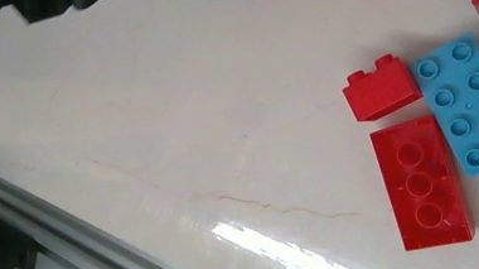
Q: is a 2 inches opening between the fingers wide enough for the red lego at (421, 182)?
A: yes
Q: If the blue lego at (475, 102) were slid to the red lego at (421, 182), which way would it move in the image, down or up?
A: down
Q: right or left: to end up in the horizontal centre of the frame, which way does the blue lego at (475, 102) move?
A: left
